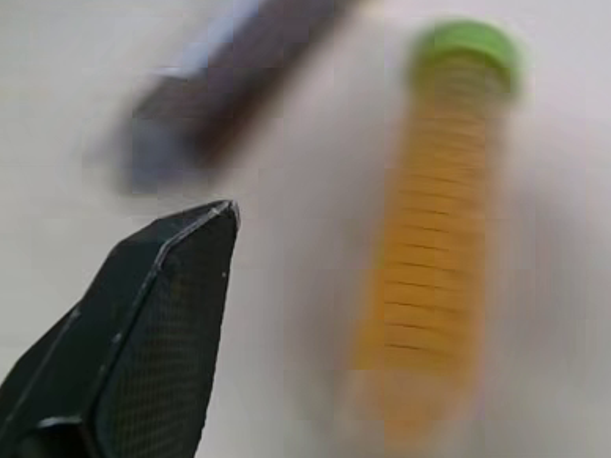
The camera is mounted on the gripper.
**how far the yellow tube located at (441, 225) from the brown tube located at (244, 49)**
3.1 inches.

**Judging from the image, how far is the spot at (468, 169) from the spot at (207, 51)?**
3.2 inches.

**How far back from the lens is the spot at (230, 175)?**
7.4 inches.

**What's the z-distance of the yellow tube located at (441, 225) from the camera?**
5.8 inches.

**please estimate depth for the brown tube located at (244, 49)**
7.1 inches.

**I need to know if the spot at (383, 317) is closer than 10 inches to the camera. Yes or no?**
Yes.

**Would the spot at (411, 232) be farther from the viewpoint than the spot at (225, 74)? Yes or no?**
No.

